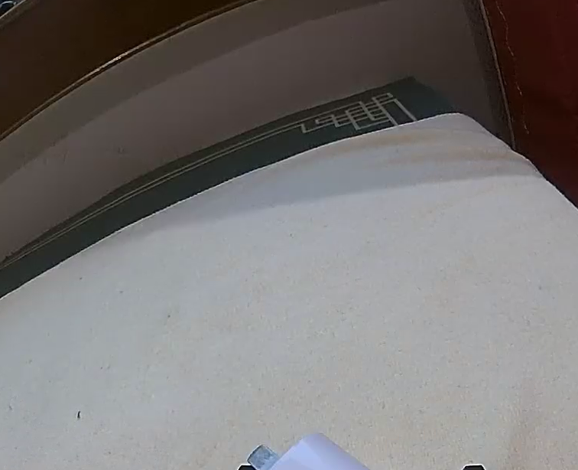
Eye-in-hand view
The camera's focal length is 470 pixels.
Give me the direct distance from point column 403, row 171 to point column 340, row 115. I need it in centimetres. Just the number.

14.9

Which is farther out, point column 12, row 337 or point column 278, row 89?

point column 278, row 89

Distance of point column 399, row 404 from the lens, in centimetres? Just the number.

14.1

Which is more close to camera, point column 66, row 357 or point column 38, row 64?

point column 66, row 357

